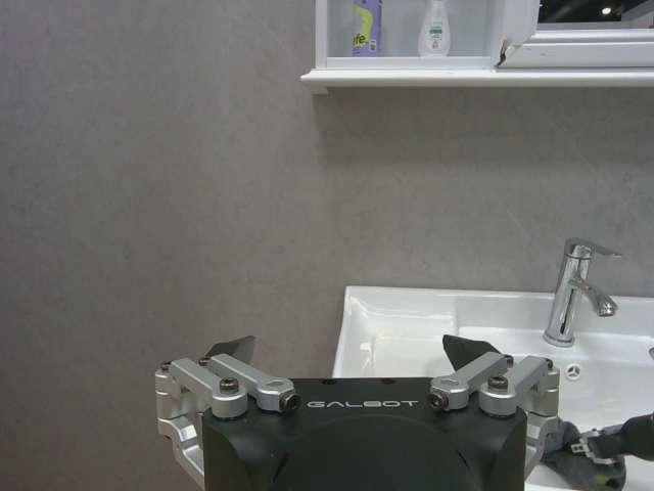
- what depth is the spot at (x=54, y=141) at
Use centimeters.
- ~80.5 cm
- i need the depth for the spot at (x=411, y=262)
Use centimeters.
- ~79.4 cm
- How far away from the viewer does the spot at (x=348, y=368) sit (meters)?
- ~0.600 m
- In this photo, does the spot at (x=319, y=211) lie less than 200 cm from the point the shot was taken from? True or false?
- True
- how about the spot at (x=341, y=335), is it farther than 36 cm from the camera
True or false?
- True
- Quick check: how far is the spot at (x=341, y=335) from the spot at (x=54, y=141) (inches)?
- ~27.4 in
